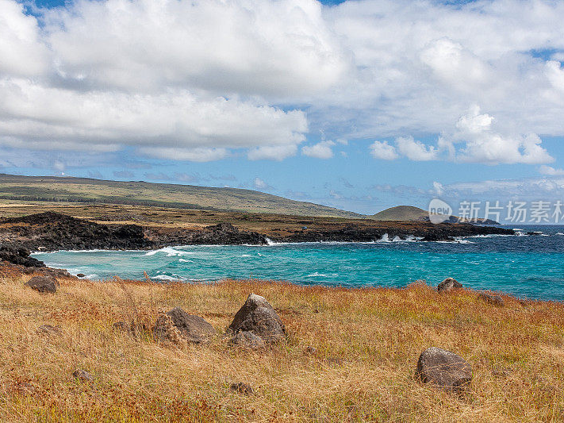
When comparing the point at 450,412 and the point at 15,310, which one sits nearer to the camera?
the point at 450,412

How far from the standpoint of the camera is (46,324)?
917 centimetres

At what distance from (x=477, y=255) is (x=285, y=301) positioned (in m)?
52.1

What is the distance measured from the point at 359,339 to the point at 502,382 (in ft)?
11.5

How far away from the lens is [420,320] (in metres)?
12.6

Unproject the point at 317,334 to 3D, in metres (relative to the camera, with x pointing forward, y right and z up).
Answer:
(9.47, 0.91, -3.13)

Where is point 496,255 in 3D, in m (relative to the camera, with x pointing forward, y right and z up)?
(57.90, 33.60, -7.00)

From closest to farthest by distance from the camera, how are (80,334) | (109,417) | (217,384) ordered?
(109,417), (217,384), (80,334)

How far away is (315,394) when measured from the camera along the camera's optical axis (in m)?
5.61

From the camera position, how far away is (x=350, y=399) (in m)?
5.64

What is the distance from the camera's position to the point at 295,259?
4885 centimetres

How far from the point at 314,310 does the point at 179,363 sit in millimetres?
8168

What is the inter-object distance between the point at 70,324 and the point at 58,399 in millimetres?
4565

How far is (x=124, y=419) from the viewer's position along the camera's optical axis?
15.9 feet

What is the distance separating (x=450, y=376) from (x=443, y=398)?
0.60 m

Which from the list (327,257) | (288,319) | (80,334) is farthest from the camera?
(327,257)

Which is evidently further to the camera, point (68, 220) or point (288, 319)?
point (68, 220)

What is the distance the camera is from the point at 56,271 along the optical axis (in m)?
25.4

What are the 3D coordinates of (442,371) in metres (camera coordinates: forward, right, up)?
(6.22, 2.69, -2.68)

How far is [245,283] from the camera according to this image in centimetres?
2035

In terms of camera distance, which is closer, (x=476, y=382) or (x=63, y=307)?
(x=476, y=382)

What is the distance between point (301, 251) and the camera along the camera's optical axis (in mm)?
59142

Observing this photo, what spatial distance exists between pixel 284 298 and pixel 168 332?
9015 millimetres
